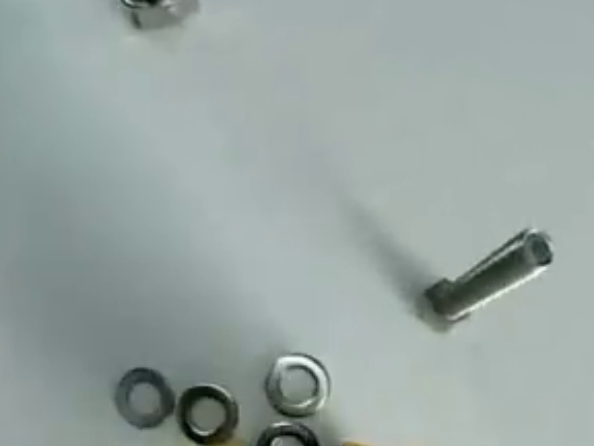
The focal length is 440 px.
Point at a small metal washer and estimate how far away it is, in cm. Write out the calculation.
Pixel: (289, 364)
Endpoints: (265, 385), (328, 385)
Span in pixels = 328 - 265 = 63 px
True span ~ 1.9 cm
Depth = focal length * true span / span in pixels = 440 * 1.9 / 63 = 13.3 cm
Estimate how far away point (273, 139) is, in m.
0.153
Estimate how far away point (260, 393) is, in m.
0.126
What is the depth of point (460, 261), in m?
0.138
